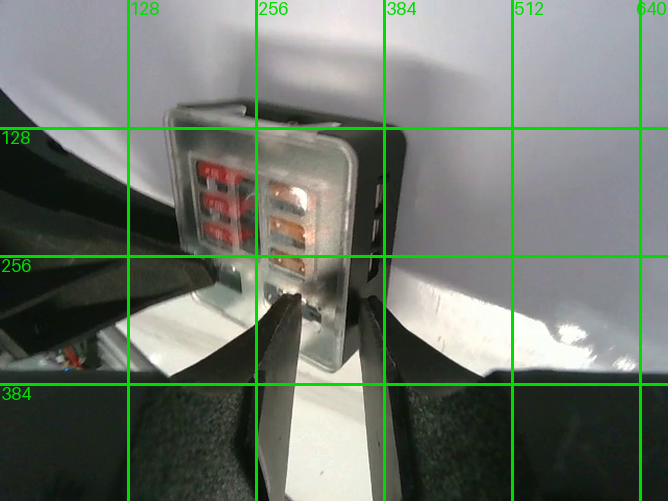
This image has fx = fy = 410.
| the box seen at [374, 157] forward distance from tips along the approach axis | 1.9 centimetres |
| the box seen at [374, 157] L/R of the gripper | right |
